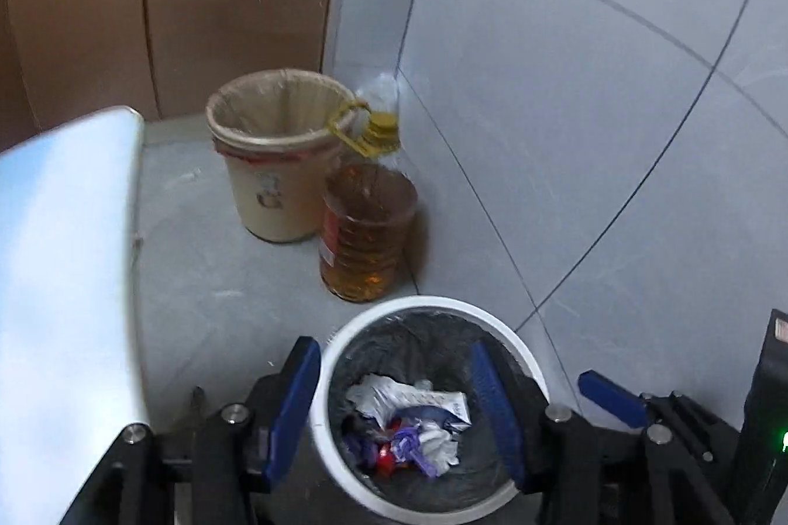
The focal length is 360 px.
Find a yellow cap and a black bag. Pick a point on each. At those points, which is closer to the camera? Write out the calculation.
Yellow cap: at (384, 129), depth ~ 45.6 cm
Black bag: at (465, 476), depth ~ 38.1 cm
Depths: 38.1 < 45.6
Closer to the camera: black bag
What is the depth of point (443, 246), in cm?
59.1
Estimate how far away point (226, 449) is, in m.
0.064
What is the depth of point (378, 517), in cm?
43.4
